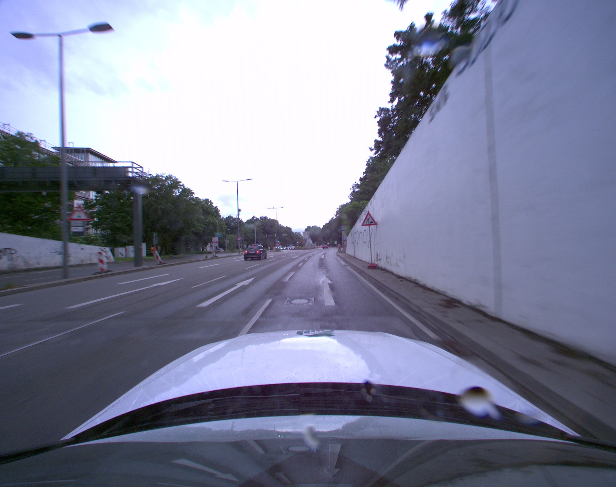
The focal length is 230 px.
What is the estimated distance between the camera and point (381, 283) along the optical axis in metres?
7.94

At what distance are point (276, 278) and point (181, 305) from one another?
4.55m

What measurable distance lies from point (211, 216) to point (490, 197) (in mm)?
75789

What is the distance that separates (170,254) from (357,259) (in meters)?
41.4

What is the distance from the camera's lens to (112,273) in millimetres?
11750

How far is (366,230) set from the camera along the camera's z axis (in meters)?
15.2

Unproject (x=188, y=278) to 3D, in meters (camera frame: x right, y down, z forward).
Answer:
(-5.64, 1.62, 10.49)

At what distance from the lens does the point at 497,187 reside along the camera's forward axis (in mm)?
3916

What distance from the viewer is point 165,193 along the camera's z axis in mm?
39346

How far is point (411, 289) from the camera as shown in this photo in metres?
6.44

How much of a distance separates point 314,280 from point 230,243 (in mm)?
57026

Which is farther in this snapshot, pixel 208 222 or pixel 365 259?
pixel 208 222

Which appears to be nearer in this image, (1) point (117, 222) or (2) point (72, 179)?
(2) point (72, 179)

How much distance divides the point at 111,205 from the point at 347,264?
126 ft

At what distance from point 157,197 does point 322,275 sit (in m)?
38.3

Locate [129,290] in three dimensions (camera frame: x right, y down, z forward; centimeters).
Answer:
(-628, 163, 791)

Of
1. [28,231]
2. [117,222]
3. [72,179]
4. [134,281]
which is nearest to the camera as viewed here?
[134,281]

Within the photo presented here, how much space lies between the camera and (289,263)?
17.2 meters

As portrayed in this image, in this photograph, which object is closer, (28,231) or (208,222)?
(28,231)

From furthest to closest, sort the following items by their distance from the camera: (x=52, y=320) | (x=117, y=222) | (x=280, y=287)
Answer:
1. (x=117, y=222)
2. (x=280, y=287)
3. (x=52, y=320)

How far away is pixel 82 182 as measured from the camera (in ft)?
46.7

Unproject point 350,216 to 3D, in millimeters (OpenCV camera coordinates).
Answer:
(3371, -2289, 20445)

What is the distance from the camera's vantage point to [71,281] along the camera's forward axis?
941 cm
